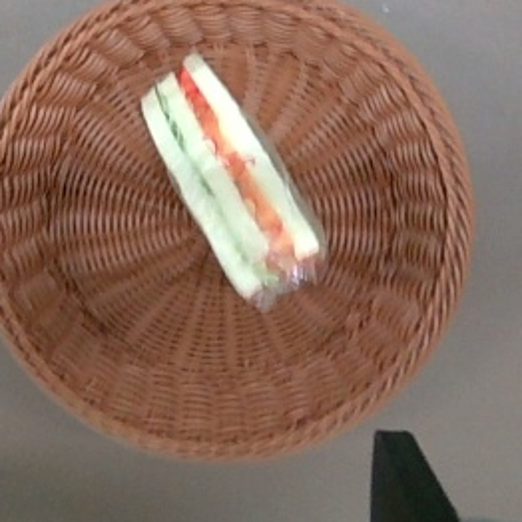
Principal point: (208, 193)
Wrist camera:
What is the camera-relative position of the sandwich, in inches, with the axes x right, y up, z forward?
(0.4, 0.3, 15.7)
